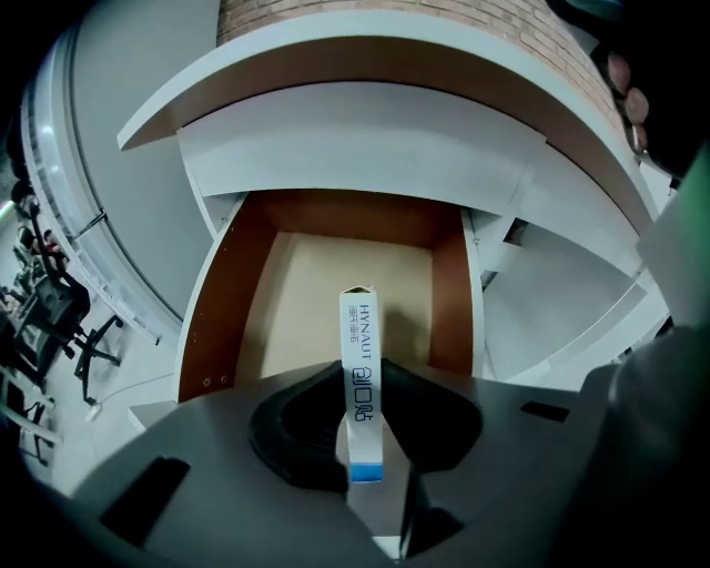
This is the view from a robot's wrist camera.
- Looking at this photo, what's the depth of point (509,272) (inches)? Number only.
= 24.6
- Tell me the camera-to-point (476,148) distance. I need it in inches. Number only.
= 3.3
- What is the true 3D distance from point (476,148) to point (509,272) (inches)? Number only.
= 33.0
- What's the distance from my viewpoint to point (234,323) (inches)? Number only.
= 8.5
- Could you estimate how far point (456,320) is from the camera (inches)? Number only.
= 6.6
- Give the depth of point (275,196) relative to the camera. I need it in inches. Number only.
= 8.8
